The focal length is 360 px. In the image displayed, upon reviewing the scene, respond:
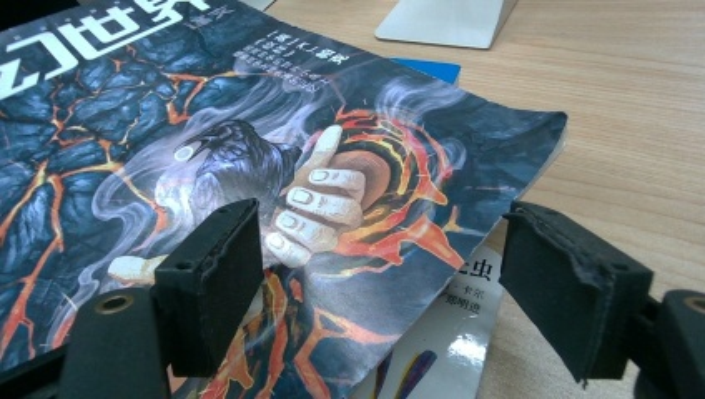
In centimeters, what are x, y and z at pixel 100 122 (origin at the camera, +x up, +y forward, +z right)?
(3.3, 15.5, -10.8)

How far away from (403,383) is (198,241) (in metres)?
0.083

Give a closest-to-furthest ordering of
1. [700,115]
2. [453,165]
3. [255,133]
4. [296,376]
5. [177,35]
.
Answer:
1. [296,376]
2. [453,165]
3. [255,133]
4. [700,115]
5. [177,35]

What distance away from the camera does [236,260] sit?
0.248 ft

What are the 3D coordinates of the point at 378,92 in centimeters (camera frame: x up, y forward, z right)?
(3.9, 13.2, 1.0)

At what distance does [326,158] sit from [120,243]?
64mm

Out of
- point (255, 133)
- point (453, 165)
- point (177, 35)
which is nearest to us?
point (453, 165)

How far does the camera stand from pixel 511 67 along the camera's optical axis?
20.6 centimetres

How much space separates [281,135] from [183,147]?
3.9 centimetres

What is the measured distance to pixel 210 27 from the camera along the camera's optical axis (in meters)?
0.191

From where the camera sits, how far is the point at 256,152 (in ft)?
0.400

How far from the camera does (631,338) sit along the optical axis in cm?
6.3

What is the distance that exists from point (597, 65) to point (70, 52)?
0.913 ft

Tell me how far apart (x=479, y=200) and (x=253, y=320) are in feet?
0.211

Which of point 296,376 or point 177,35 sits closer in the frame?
point 296,376

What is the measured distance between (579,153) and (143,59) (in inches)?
8.44

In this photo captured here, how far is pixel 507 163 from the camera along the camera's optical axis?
0.099m

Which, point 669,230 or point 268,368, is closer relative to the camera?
point 268,368

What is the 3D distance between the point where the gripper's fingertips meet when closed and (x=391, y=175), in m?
0.017

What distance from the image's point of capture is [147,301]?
0.193 feet

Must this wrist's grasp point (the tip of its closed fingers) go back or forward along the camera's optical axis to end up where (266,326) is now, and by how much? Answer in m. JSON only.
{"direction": "back", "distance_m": 0.027}

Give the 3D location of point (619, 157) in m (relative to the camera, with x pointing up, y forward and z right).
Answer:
(0.018, 0.156, 0.117)

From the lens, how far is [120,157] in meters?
0.135

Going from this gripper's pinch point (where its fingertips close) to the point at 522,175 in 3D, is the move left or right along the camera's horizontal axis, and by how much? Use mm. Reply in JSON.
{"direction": "right", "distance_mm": 37}

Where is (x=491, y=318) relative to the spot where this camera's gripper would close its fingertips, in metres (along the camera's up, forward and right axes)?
(-0.034, 0.009, 0.038)

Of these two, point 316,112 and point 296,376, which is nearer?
point 296,376

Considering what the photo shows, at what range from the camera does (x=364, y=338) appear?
0.082 meters
